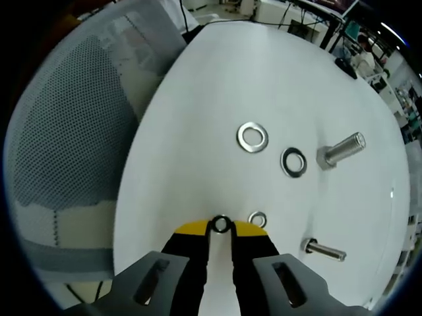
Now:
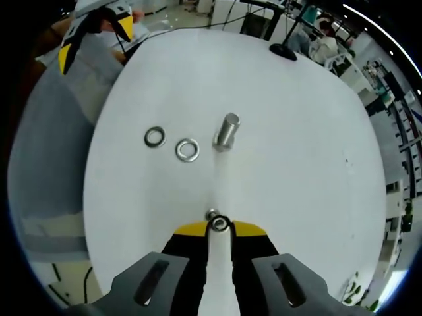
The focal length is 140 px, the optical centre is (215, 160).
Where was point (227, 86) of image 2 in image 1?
[317, 94]
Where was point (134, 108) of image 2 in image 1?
[213, 92]
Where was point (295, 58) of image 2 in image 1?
[355, 77]
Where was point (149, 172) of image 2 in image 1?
[243, 187]
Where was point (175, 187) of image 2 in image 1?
[277, 211]
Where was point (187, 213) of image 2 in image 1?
[285, 244]
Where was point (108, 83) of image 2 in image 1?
[167, 57]
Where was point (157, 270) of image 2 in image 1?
on the gripper
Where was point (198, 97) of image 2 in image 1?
[294, 99]
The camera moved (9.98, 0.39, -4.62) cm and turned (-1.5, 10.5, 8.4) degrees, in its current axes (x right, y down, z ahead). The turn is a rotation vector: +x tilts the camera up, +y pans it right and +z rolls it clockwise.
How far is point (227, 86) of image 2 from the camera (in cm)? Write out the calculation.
Same point in image 1: (317, 94)
Lens distortion: too large to triangulate
Depth ≈ 24.8 cm
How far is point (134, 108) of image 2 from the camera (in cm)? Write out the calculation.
Same point in image 1: (213, 92)
Lens distortion: too large to triangulate
Depth ≈ 20.7 cm
